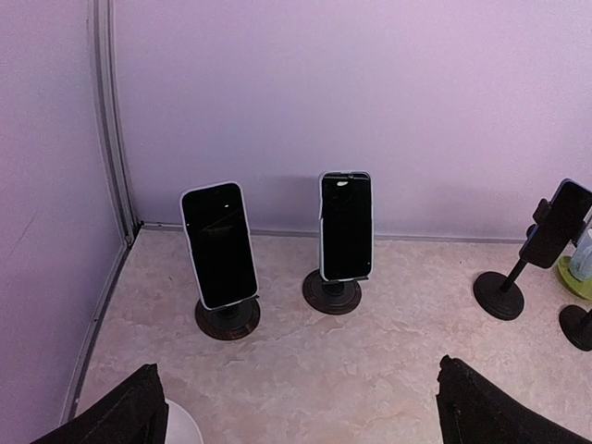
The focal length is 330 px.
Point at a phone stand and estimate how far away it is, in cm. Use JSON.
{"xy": [231, 323], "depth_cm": 42.8}
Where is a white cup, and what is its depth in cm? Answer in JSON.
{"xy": [580, 265], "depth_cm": 55.0}
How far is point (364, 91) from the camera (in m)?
0.48
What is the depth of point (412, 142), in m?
0.54
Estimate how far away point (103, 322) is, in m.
0.40
